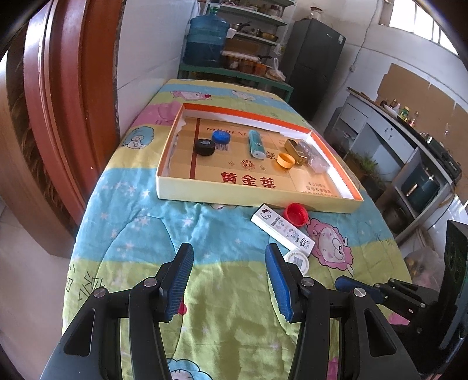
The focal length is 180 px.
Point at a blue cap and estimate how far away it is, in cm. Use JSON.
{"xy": [221, 136], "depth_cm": 27.7}
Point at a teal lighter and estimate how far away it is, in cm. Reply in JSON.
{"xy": [256, 144], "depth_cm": 28.3}
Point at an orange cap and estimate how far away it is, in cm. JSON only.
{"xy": [285, 160], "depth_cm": 29.2}
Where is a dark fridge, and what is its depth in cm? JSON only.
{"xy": [315, 62], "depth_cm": 154.1}
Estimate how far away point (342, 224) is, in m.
0.232
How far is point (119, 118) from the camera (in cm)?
25.9
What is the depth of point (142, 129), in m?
0.278
